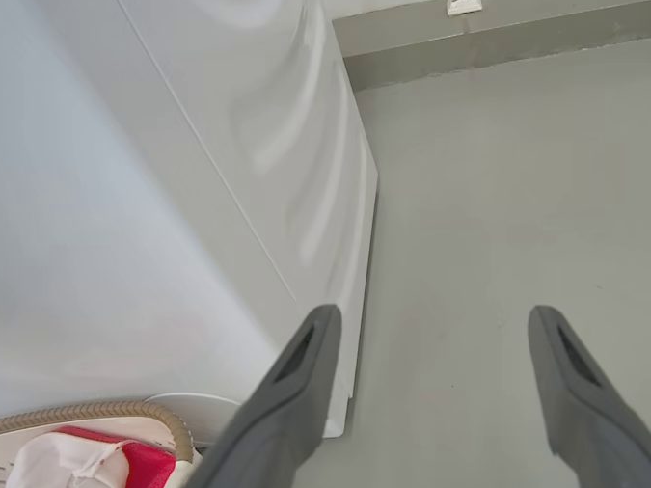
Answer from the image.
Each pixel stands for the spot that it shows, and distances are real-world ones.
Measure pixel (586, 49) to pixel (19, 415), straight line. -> roughly 95.3 cm
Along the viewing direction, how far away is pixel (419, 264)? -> I'd estimate 57.6 cm.
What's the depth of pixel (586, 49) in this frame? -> Roughly 79.3 cm from the viewpoint.
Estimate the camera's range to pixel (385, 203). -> Close to 67.9 cm.
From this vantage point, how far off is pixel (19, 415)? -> Around 42.2 cm.
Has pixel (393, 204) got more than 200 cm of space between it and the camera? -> No
